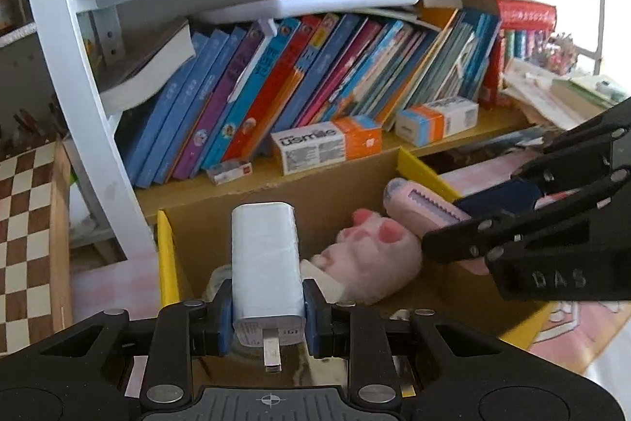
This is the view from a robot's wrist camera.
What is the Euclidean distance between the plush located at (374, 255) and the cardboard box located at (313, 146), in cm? 21 cm
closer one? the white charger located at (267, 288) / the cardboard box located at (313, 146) the white charger
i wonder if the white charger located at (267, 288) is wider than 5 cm no
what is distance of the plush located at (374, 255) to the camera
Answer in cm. 29 cm
